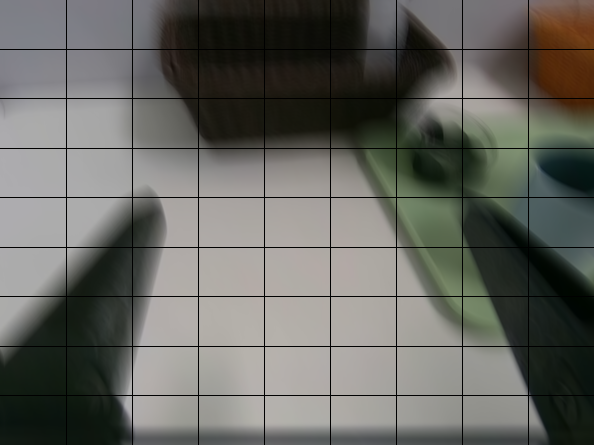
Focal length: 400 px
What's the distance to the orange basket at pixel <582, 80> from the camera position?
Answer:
51.9 centimeters
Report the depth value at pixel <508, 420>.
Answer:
25.8 centimeters
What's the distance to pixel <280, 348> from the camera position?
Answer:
28.2 centimeters
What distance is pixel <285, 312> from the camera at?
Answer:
30.2 centimeters
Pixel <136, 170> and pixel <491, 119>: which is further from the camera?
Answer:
pixel <491, 119>
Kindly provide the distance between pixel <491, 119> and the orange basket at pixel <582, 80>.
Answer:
11.7 centimeters
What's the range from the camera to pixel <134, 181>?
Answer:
39.5 centimeters
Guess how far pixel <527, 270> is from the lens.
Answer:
9.2 centimeters
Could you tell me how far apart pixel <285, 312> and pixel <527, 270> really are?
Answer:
22.6 centimeters
